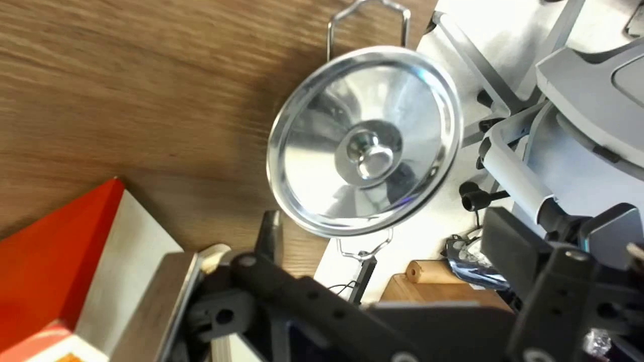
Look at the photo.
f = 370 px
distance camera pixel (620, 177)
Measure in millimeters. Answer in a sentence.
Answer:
The camera is separated from pixel (620, 177) by 573 mm.
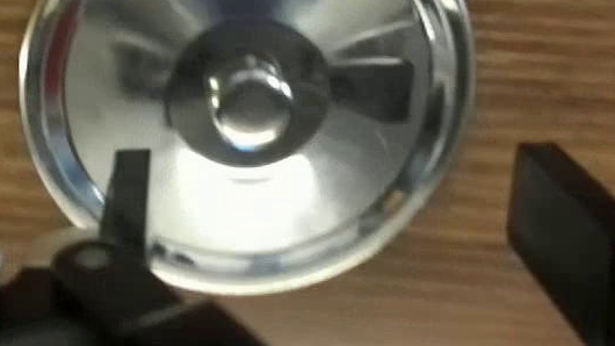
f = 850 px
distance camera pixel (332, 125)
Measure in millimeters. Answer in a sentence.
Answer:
The camera is separated from pixel (332, 125) by 202 mm.
